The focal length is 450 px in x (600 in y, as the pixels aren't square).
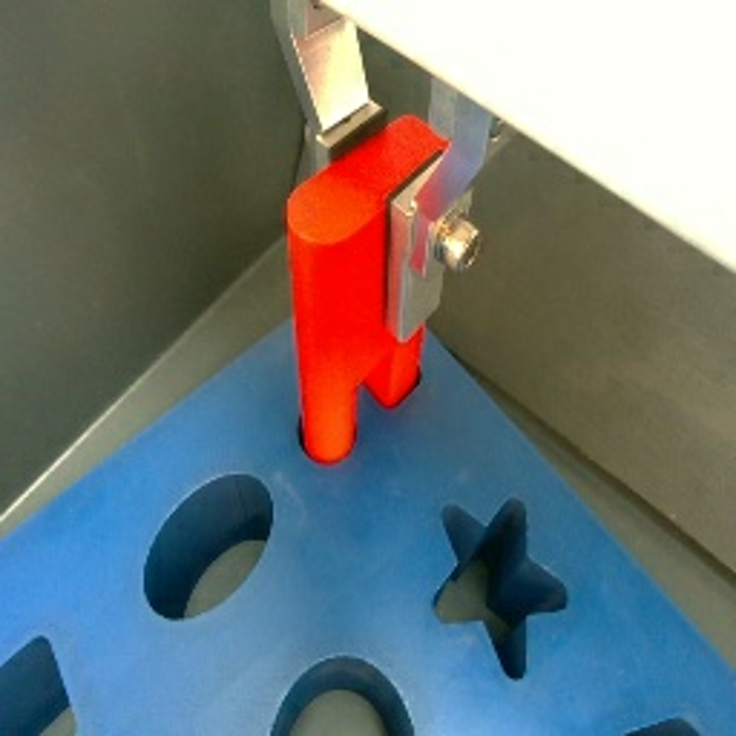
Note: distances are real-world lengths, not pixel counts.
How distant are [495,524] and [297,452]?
7.9cm

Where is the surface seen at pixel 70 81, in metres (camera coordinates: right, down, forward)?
(-0.118, -0.087, 0.181)

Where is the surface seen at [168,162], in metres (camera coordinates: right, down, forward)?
(-0.095, -0.077, 0.221)

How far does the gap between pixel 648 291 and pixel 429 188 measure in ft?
0.502

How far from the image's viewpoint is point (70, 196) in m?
0.192

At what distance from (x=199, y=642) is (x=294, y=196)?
104mm

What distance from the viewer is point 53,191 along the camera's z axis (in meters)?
0.186

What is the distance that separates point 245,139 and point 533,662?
9.21 inches

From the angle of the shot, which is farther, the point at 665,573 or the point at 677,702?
the point at 665,573

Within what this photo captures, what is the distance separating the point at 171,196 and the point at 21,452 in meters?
0.113

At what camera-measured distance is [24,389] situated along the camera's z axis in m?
0.196

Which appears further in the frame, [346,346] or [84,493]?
[84,493]

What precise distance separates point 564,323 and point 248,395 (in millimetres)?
157

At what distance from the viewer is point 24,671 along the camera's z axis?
0.136 metres

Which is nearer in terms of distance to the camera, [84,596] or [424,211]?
[424,211]

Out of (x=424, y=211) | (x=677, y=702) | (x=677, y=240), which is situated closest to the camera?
(x=424, y=211)

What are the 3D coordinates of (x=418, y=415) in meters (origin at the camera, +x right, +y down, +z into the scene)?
(0.024, 0.014, 0.181)

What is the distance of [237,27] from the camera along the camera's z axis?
23.0cm

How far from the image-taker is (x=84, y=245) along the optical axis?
0.201 meters

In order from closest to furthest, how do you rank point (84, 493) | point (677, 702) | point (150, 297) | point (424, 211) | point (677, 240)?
point (424, 211) < point (677, 702) < point (84, 493) < point (677, 240) < point (150, 297)

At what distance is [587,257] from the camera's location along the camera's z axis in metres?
0.219

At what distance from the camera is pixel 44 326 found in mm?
196

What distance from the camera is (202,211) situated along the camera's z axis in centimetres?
24.3
